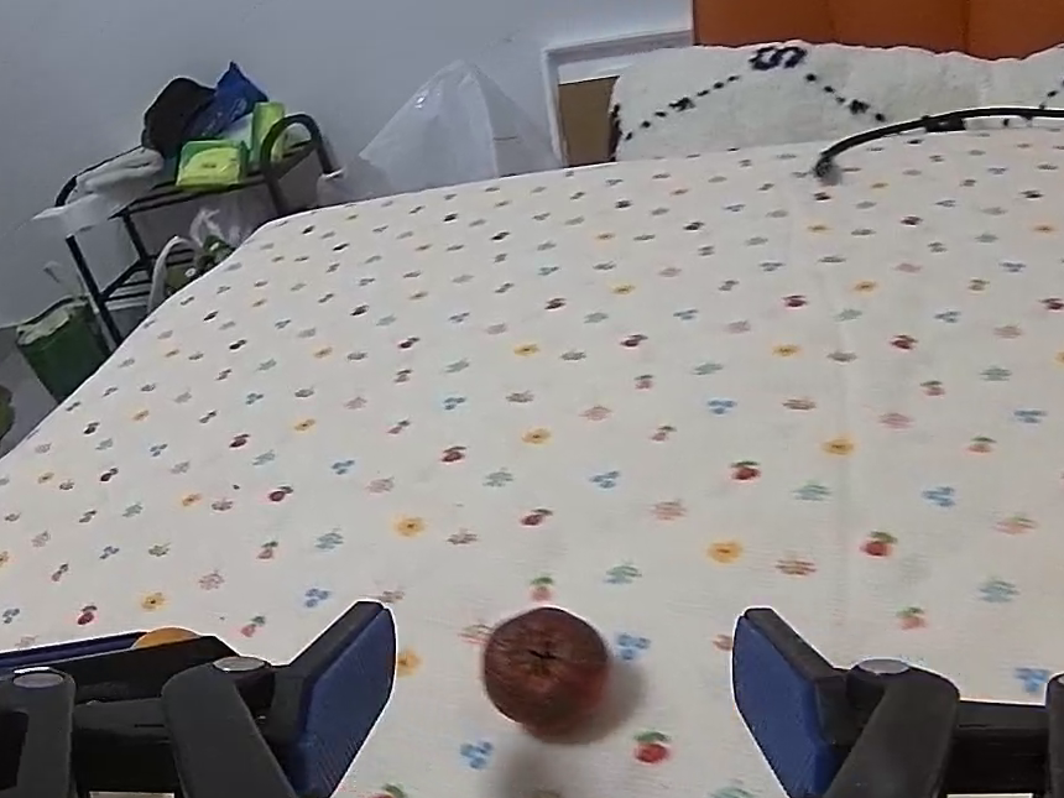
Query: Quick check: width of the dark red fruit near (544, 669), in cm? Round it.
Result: Something like 3 cm.
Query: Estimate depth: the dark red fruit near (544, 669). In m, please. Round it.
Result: Depth: 0.18 m.
